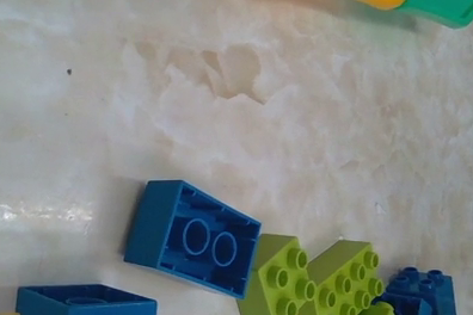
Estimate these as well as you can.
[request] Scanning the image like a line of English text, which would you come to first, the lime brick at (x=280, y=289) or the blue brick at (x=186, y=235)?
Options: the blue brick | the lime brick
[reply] the blue brick
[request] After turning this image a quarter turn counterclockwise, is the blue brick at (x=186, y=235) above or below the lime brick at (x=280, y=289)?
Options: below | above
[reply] below
